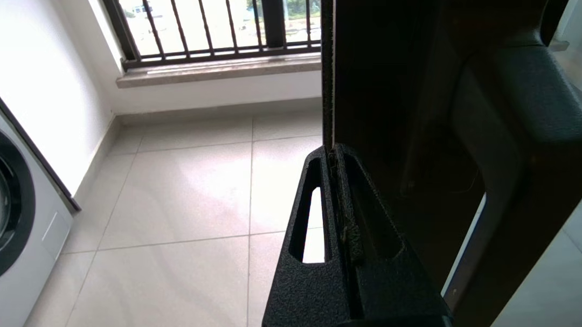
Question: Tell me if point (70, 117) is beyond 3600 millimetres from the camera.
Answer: Nope

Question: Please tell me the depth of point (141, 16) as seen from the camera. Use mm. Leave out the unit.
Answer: 1749

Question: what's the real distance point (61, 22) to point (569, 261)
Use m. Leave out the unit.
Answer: 2.331

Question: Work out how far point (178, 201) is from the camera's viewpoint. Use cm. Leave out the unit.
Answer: 156.5

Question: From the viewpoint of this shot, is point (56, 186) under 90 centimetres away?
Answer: Nope

